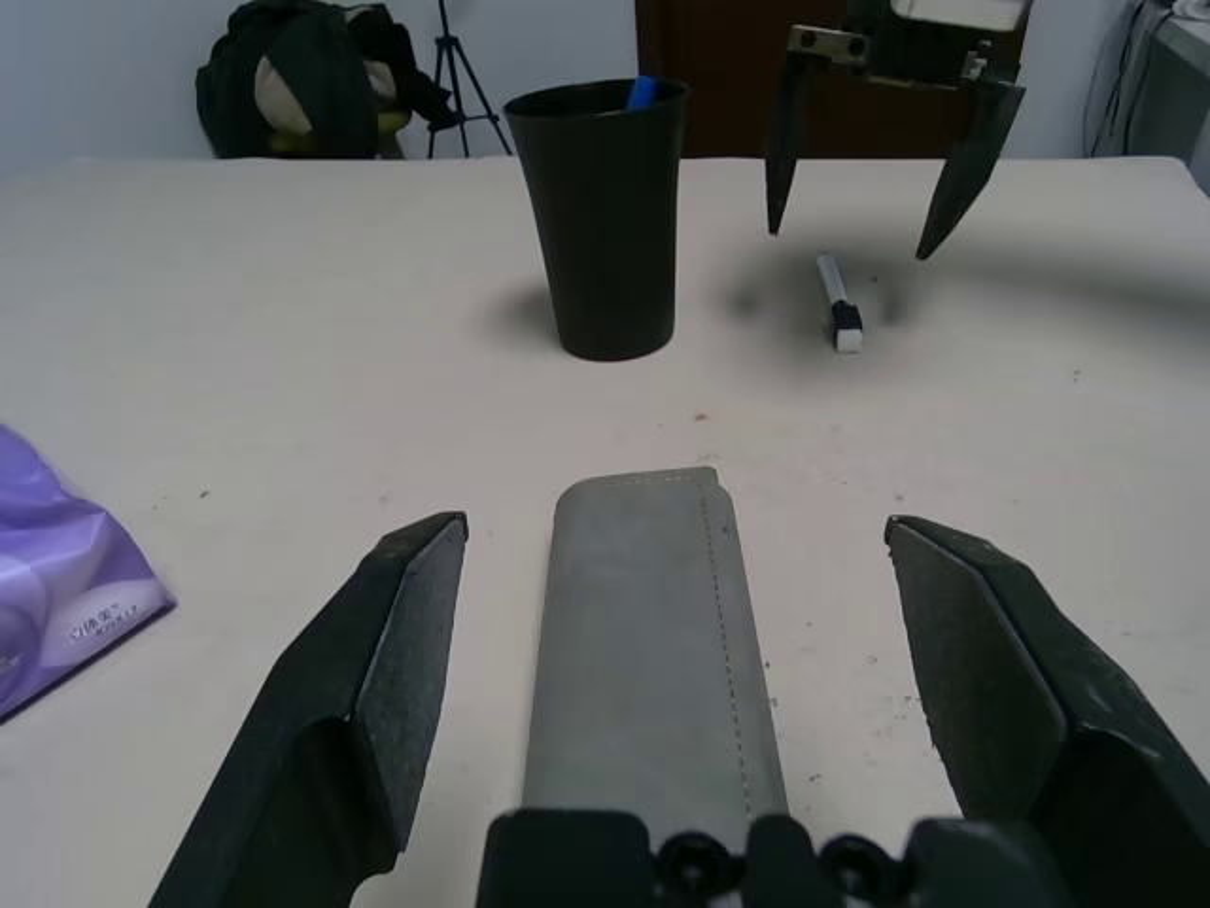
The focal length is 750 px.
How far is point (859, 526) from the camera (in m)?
0.254
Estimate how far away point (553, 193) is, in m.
0.319
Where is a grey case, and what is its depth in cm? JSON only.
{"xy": [653, 719], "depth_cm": 16.9}
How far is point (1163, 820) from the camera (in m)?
0.065
